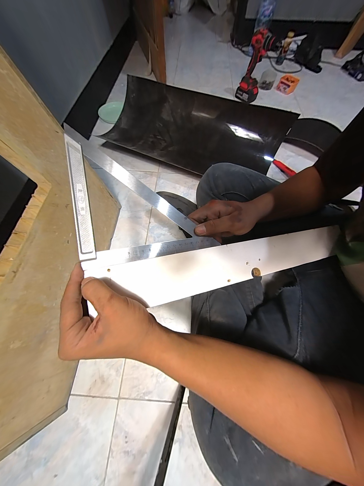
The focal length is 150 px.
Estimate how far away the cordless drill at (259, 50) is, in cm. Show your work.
Edges: (270, 31), (238, 99)
Real size ≈ 41.3 cm
Size in pixels = sqrt((270 - 238)^2 + (99 - 31)^2) = 75 px
Depth = focal length * real size / size in pixels = 150 * 41.3 / 75 = 82.6 cm
